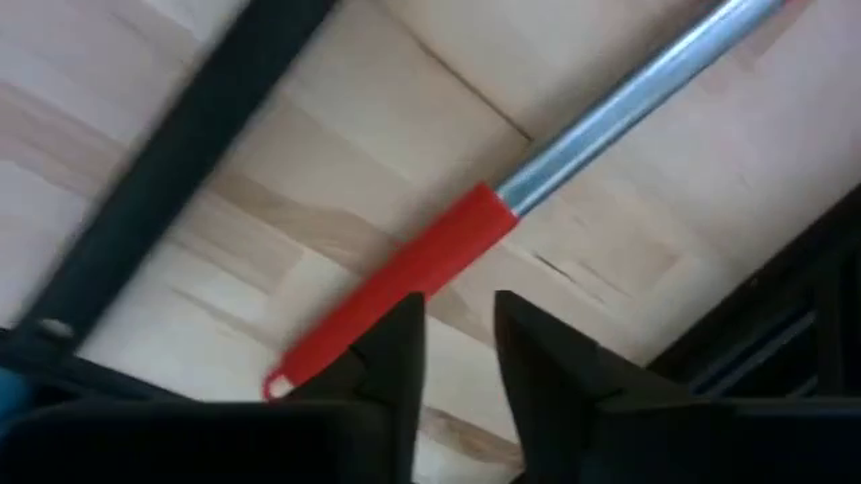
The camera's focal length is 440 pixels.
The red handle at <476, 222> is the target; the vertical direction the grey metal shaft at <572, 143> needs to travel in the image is down.
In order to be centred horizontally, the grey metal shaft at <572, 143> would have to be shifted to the left.
